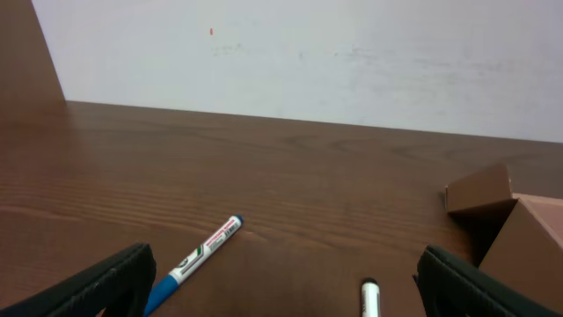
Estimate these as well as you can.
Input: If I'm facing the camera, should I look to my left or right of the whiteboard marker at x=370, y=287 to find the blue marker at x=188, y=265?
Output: right
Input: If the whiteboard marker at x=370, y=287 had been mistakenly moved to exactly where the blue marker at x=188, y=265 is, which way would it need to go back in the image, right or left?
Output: right
